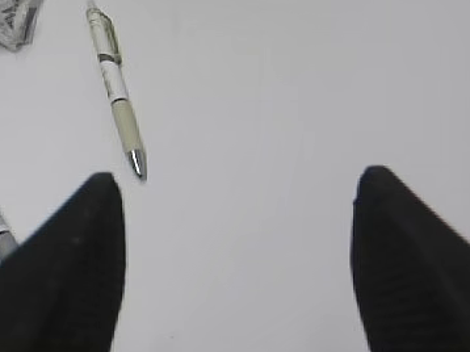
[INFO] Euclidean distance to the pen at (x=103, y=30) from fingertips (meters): 0.34
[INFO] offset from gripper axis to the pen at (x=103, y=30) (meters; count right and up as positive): [-0.09, -0.07]
